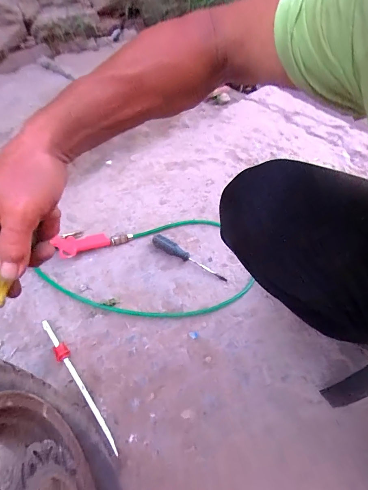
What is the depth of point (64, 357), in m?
0.499
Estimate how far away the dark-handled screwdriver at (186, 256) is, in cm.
67.7
